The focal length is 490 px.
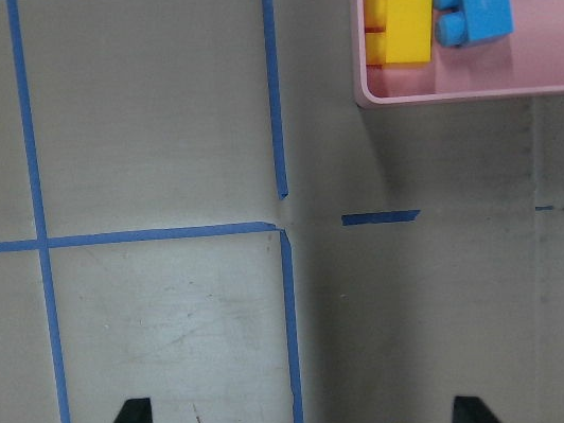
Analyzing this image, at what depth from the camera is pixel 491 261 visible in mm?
482

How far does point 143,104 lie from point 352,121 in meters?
0.202

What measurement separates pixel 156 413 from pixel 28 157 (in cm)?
29.2

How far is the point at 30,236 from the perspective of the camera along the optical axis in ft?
1.602

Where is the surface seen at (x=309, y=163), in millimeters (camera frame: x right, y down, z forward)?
(26, -46, 477)

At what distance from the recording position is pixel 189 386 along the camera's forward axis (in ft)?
1.640

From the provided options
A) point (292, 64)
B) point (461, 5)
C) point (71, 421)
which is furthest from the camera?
point (71, 421)

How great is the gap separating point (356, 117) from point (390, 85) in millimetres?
42

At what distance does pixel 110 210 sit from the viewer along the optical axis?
484mm

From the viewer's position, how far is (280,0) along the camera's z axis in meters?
0.463

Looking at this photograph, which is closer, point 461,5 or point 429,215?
point 461,5

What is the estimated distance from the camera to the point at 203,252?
0.487 m

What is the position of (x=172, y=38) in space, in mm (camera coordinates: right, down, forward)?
(-104, -164, 468)

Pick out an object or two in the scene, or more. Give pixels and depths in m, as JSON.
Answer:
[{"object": "yellow block", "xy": [411, 24], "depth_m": 0.431}]

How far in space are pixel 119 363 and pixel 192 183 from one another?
201mm

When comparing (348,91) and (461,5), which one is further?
(348,91)

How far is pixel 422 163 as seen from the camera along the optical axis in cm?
47.4

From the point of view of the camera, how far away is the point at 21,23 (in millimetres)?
469
